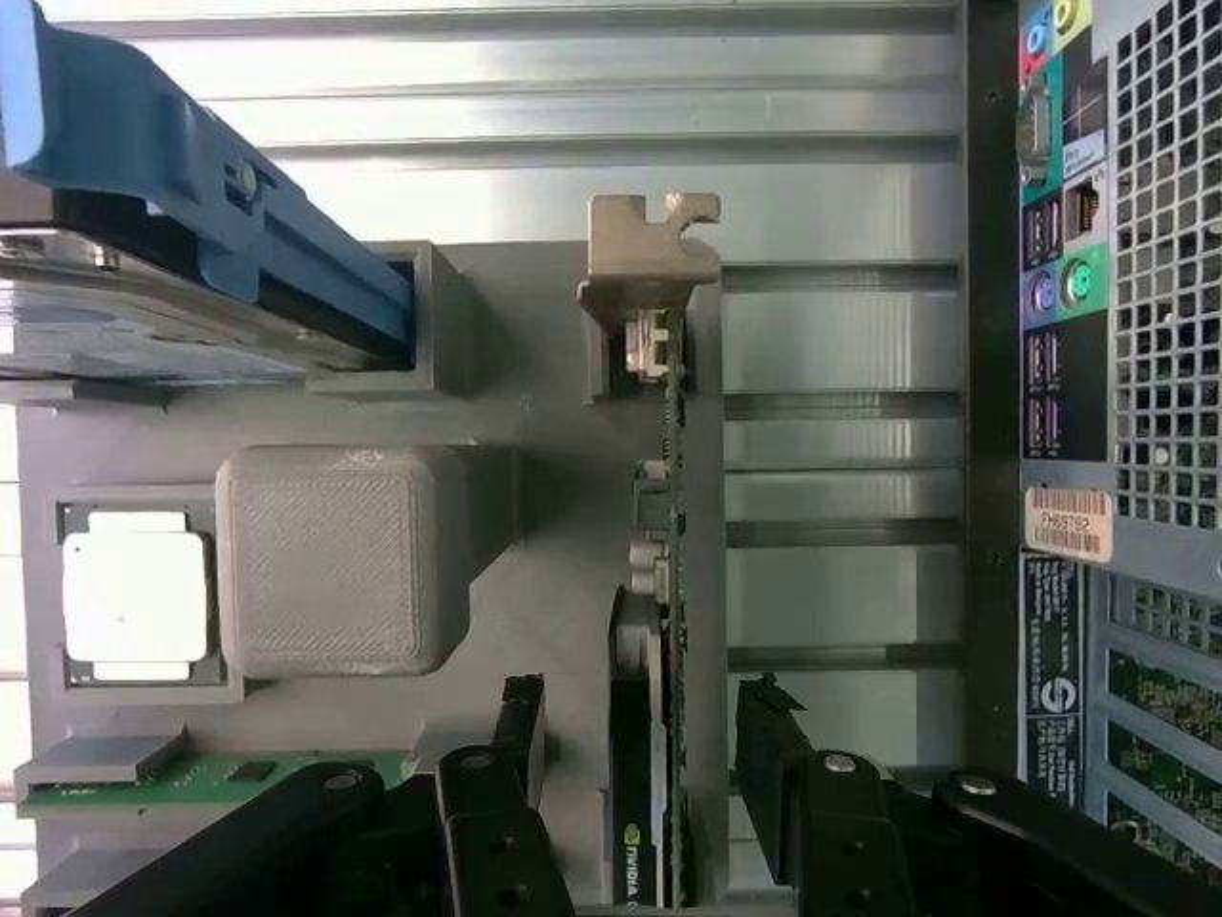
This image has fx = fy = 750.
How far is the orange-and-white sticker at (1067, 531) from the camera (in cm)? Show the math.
Real size ~ 1.8 cm
Endpoints: (1066, 557), (1070, 488)
Size in the image = sqrt((1070 - 1066)**2 + (557 - 488)**2) = 69 px
Distance = focal length * real size / size in the image = 750 * 1.8 / 69 = 19.6 cm
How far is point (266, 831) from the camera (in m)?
0.084
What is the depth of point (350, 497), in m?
0.090
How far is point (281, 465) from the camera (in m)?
0.091
